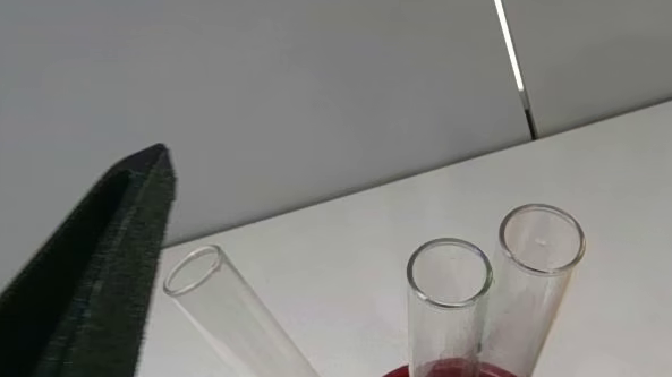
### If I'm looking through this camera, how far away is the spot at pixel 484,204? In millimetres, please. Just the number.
376

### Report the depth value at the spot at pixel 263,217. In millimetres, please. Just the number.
433

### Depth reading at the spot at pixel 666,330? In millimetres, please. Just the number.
303

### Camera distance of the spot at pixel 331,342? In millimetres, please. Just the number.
364

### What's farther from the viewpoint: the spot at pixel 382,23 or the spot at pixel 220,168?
spot at pixel 220,168

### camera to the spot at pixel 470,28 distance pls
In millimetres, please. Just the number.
330

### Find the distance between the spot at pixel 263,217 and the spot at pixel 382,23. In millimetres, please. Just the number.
154

